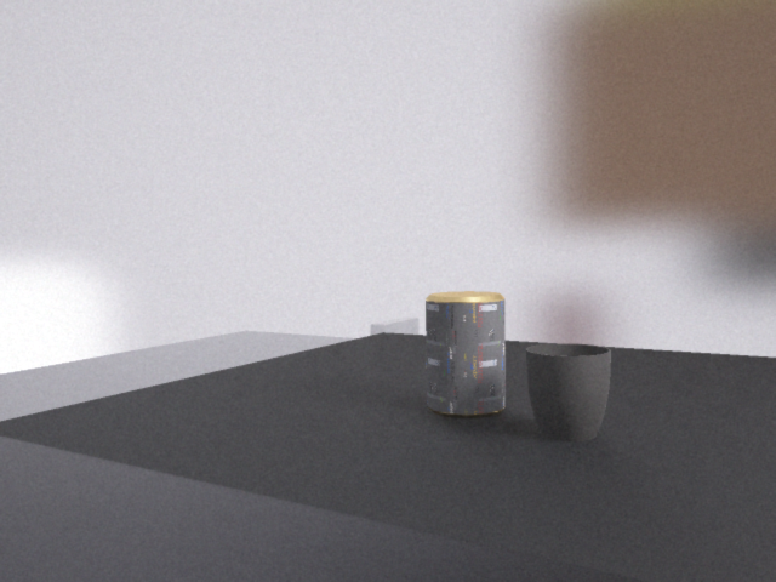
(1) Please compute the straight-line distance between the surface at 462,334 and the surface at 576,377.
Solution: 0.120m
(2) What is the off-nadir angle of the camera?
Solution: 86 deg
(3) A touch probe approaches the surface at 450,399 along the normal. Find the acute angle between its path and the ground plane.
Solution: 0 deg
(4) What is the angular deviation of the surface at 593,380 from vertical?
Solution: 3 deg
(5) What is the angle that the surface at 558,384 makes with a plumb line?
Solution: 4 deg
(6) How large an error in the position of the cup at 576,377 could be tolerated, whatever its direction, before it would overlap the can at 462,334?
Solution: 0.046m
